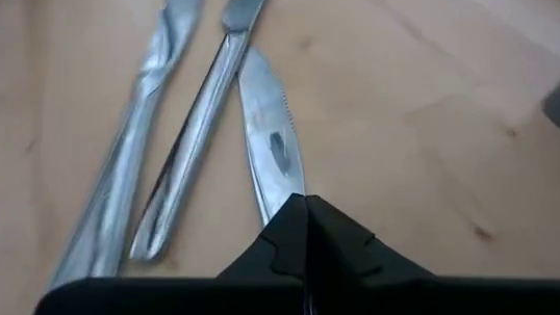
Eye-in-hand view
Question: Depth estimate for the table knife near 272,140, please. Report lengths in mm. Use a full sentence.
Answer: The estimated depth of the table knife near 272,140 from the camera is 178mm.

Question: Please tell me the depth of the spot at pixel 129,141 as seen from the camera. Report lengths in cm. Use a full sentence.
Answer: Seen from the camera, the spot at pixel 129,141 lies at a depth of 18.4cm.

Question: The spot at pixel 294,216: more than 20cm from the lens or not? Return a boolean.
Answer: false

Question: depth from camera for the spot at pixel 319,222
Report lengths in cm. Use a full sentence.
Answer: From the lens, the spot at pixel 319,222 is about 8.4cm away.

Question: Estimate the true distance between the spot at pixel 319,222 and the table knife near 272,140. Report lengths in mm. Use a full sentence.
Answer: The direct distance between the spot at pixel 319,222 and the table knife near 272,140 works out to 99mm.

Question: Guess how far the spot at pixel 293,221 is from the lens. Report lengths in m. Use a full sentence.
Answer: Measured from the camera, the spot at pixel 293,221 is 0.082m away.

